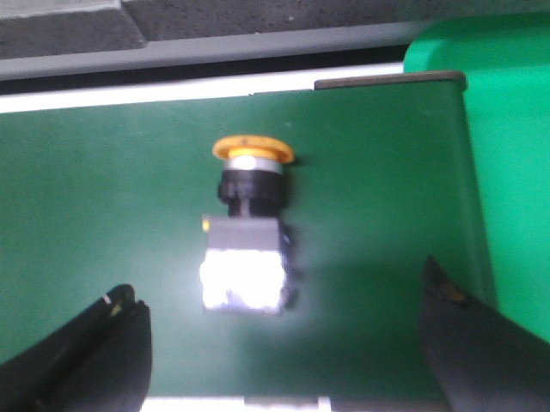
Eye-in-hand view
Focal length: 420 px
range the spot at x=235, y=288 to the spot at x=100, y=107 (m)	0.134
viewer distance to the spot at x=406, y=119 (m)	0.217
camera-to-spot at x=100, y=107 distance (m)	0.236
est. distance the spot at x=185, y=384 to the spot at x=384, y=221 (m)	0.120
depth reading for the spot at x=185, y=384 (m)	0.195
